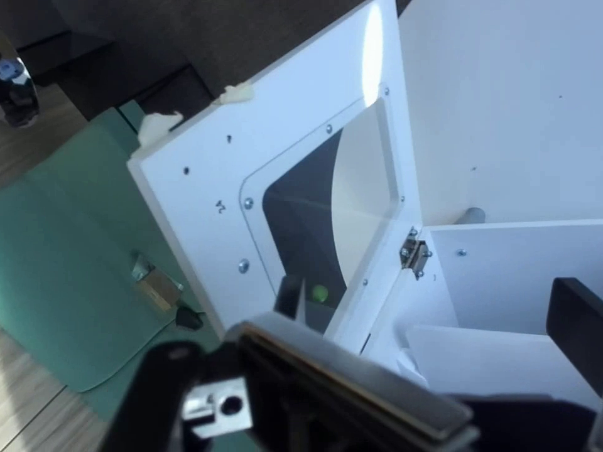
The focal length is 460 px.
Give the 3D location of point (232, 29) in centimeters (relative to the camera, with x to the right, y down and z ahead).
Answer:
(-21.7, -62.3, 148.7)

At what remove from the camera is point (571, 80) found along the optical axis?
40.1cm

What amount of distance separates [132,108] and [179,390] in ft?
5.021

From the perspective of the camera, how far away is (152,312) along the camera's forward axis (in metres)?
1.882

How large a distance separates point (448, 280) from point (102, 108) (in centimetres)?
192.7

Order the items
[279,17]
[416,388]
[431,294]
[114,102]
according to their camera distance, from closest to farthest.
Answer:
[416,388] → [431,294] → [279,17] → [114,102]

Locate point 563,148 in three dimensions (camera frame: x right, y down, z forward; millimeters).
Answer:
(261, -78, 440)

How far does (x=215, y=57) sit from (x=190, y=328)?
1.039 m

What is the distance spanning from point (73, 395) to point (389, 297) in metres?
1.876

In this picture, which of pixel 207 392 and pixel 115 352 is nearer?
pixel 207 392

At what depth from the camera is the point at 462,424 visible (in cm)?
6.8

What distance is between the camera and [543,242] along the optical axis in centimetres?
42.4

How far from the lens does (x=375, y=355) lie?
0.383 metres

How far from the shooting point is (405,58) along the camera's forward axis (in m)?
0.467

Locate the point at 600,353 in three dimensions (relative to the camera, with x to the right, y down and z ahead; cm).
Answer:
(8.7, 3.7, 12.7)

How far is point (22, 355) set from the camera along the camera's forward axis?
5.914 feet

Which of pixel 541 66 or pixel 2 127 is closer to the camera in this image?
pixel 541 66

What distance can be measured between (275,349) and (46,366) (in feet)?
6.422

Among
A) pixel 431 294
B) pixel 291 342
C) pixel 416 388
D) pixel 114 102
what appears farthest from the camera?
pixel 114 102

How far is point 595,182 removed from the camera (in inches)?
17.46

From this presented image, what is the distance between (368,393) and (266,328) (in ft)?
0.125

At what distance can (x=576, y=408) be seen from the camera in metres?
0.085
